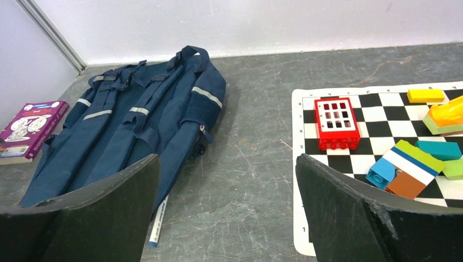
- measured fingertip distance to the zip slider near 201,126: 276 mm
